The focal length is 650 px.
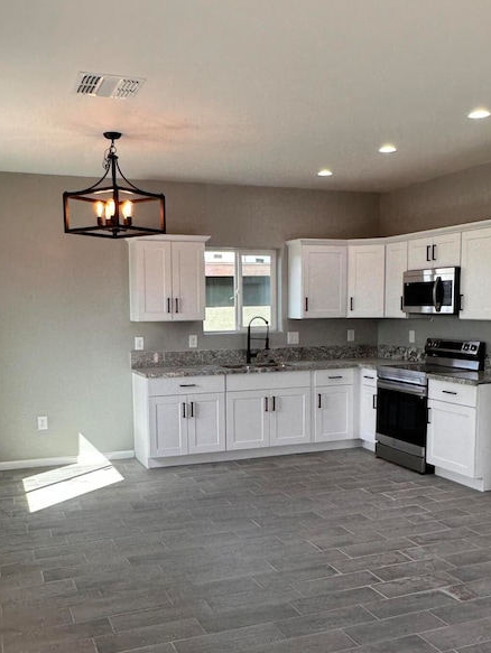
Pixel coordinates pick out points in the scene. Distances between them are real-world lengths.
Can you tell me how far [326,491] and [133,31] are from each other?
140 inches

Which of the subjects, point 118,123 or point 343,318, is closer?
point 118,123

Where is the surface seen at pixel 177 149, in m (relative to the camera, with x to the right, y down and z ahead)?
(-0.52, -1.33, 5.09)

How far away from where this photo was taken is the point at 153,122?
171 inches

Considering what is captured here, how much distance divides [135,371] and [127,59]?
3.43 meters

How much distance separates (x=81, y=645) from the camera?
110 inches

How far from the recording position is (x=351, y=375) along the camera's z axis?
6542 mm

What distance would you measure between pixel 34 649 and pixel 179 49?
280 cm

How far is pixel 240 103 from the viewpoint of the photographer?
3987 millimetres

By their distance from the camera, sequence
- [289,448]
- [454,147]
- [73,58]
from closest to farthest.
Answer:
[73,58] → [454,147] → [289,448]

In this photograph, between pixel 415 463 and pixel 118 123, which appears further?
pixel 415 463

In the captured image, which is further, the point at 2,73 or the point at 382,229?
the point at 382,229

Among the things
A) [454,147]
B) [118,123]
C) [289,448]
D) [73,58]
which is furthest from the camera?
[289,448]

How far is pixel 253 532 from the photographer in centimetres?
422

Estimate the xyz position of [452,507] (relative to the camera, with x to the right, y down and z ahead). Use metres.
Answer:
(1.52, 1.33, 4.70)

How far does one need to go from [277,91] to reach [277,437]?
342 centimetres

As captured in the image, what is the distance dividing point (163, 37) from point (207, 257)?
12.4ft

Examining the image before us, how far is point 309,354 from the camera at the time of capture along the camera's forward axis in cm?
705

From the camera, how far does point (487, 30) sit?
3.02 metres

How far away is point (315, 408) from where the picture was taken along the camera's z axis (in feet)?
20.9

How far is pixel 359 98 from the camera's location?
3948mm

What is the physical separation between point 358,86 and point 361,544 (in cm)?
269

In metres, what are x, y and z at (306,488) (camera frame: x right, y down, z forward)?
(0.49, 1.32, 5.19)
